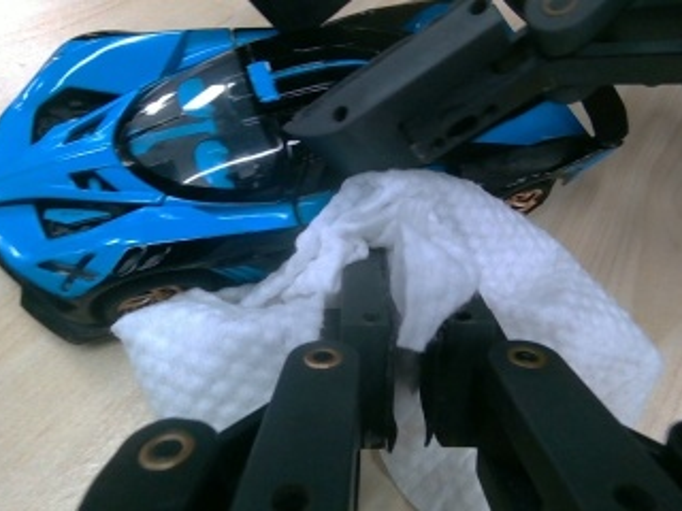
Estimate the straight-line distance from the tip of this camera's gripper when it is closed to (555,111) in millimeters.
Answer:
61

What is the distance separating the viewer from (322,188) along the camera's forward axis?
9.3cm

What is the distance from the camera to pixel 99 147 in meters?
0.098

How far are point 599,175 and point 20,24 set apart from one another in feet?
0.607

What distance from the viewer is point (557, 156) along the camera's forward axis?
0.108 m

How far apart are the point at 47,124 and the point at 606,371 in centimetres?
12.9

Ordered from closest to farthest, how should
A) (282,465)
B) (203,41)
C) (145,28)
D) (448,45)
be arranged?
(282,465)
(448,45)
(203,41)
(145,28)

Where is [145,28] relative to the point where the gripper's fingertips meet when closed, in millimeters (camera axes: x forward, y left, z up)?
(33, 74, 79)

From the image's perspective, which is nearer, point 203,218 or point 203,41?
point 203,218

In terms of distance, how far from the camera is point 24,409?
94mm

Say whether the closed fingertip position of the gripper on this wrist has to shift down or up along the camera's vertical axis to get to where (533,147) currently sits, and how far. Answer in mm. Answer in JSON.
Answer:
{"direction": "up", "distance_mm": 33}

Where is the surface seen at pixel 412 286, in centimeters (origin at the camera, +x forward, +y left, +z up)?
(7.7, -1.2, -0.5)

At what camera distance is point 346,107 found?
78mm

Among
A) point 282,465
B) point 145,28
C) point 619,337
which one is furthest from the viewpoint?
point 145,28

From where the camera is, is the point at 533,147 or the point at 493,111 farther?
the point at 533,147

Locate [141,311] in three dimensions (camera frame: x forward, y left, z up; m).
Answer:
(0.081, 0.034, -0.010)

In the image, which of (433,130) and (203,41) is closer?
(433,130)

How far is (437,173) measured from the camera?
0.091 m

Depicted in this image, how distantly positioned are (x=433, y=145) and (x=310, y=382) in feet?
0.155

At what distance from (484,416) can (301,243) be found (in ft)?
0.142

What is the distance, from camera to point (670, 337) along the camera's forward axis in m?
0.124

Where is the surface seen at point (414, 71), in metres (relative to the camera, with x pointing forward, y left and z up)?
(0.073, -0.012, 0.029)

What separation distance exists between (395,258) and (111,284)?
0.052 metres

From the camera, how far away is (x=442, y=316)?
75mm

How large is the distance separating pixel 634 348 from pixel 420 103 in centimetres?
6.6

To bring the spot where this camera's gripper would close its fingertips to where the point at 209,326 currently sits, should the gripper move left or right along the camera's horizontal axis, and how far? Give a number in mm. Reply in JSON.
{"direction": "left", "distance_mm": 35}

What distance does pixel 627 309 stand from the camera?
0.126 m
